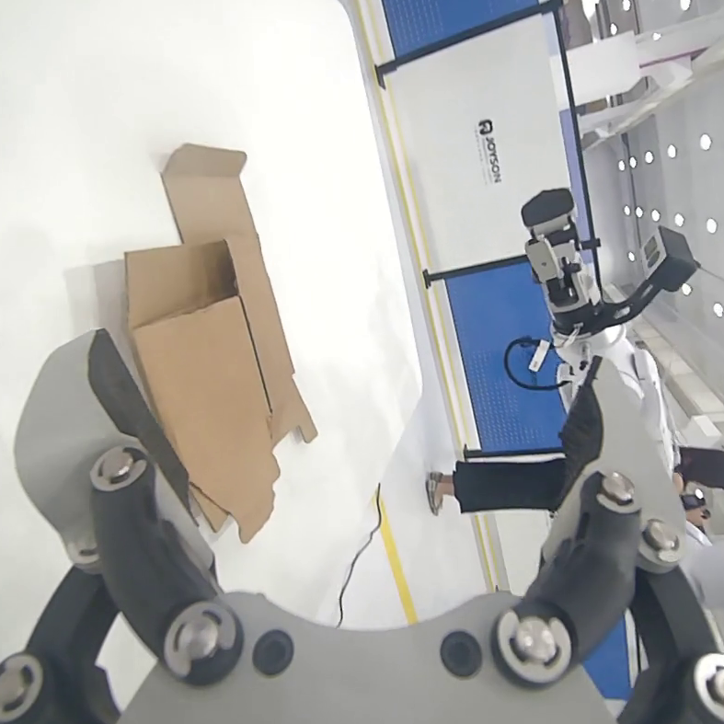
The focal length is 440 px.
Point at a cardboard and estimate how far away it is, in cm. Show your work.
Location: (204, 319)
Edges: (167, 165), (260, 528)
Apparent size = √((260 - 167)² + (528 - 165)²) = 375 px
Actual size ≈ 22.7 cm
Distance = focal length × actual size / apparent size = 440 × 22.7 / 375 = 26.6 cm
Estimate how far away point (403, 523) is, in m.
2.117
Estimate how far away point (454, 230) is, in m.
3.045
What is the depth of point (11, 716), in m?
0.055
